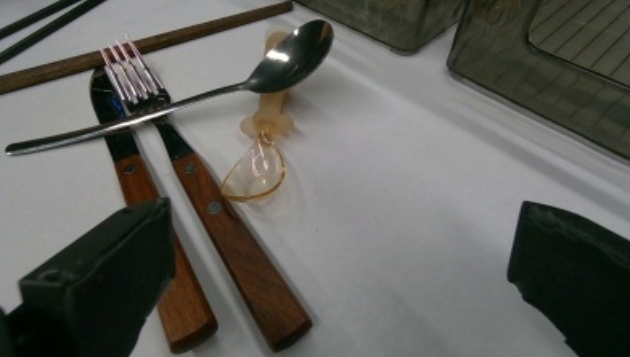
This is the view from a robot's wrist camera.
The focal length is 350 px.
In this image, the depth of the spot at (531,147) is roughly 6.6 in.
The camera is separated from the fork at (206,200) by 5.8 in.
The photo places the spot at (184,343) at a depth of 4.4 in.
As for the spot at (365,150) and the spot at (404,335), the farther away is the spot at (365,150).
Compared with the spot at (130,282), the spot at (132,77) is farther from the lens by 5.9 in.
The range from the camera to the spot at (200,301) is 4.7 in.
Taking depth into account, the spot at (132,77) and the fork at (206,200) are 4.7 in apart.
